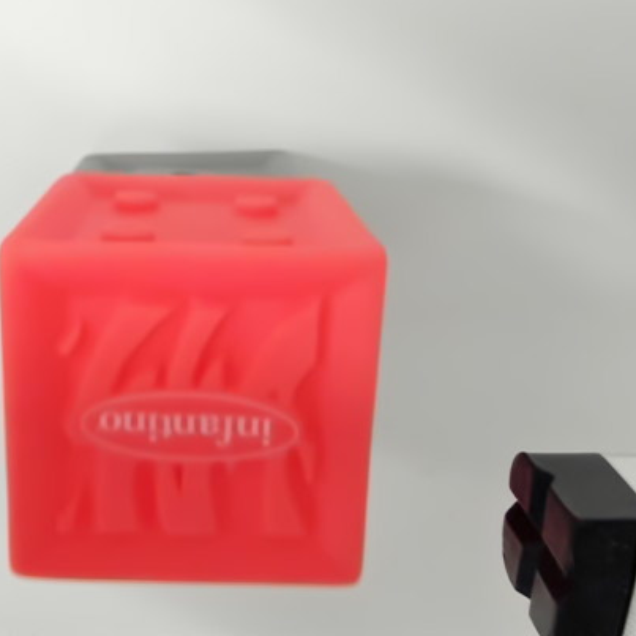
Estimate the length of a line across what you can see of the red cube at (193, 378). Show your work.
Physical size ≈ 5.4 cm
Endpoints: (5, 375), (374, 381)
Apparent size = √((374 − 5)² + (381 − 375)²) = 369 px
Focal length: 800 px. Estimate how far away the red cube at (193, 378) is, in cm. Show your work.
Distance = focal length × physical size ÷ apparent size = 800 × 5.4 ÷ 369 = 11.7 cm
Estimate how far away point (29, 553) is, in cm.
12.3
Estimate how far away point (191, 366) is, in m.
0.12
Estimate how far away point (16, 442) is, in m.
0.12
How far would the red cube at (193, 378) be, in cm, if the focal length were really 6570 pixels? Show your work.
Distance = focal length × physical size ÷ apparent size = 6570 × 5.4 ÷ 369 = 96.1 cm
